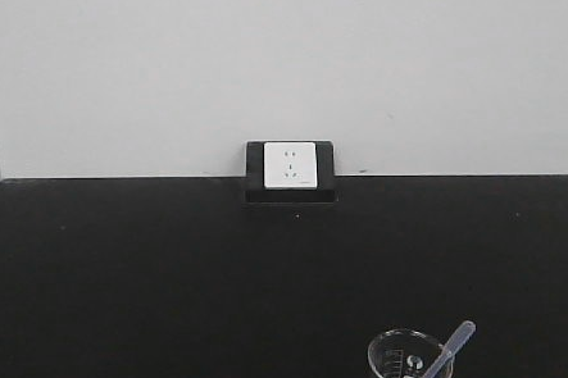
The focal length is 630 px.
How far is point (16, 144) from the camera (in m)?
1.082
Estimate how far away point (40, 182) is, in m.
1.101
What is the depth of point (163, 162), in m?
1.091
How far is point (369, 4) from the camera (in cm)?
98.4
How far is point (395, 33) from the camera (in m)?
1.003
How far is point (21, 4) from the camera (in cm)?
98.2
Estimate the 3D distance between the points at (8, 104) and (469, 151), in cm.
78.7
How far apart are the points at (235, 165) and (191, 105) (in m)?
0.134
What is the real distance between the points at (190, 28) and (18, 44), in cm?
27.8
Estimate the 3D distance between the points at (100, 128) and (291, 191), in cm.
34.1
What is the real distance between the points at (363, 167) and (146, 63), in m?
0.407
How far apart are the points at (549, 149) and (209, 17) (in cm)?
62.7
